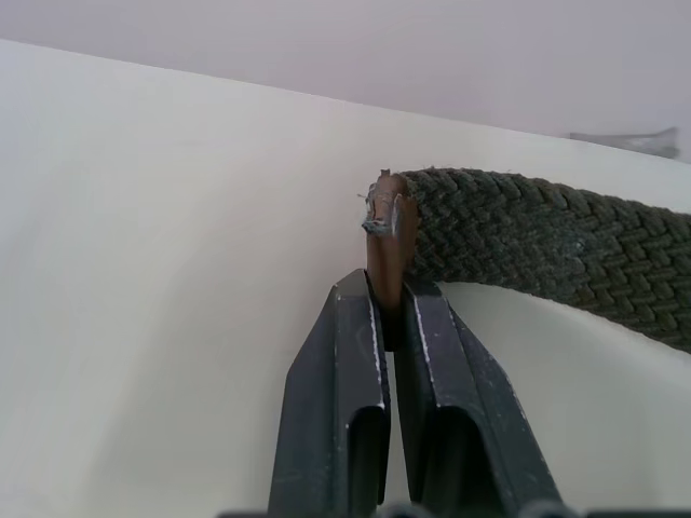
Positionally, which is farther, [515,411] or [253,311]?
[253,311]

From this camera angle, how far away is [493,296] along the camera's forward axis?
0.113 metres

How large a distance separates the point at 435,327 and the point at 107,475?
2.78 inches

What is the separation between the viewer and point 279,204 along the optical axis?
12.1cm

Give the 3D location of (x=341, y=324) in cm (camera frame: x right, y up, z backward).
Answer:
(-0.1, -1.1, -7.1)

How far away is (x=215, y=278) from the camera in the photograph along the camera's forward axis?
108mm

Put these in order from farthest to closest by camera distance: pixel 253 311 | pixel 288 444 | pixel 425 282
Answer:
pixel 253 311, pixel 425 282, pixel 288 444

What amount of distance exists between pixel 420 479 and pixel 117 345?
0.241 feet

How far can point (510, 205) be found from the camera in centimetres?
10.5

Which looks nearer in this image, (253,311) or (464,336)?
(464,336)

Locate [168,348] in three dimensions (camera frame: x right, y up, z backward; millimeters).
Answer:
(-41, -21, -98)

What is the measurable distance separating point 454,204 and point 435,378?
5.2cm

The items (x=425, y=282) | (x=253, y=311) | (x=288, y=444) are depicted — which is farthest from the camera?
(x=253, y=311)

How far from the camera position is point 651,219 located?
0.330ft

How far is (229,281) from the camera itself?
10.8 cm

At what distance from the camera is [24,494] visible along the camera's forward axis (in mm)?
81

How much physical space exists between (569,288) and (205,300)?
91mm

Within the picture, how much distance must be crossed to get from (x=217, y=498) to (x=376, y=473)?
3.7 centimetres

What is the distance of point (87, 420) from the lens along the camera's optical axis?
8.9cm

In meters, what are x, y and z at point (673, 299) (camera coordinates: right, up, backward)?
(0.080, -0.010, -0.102)

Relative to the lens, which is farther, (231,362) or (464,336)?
(231,362)

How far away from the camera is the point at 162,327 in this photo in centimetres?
10.1
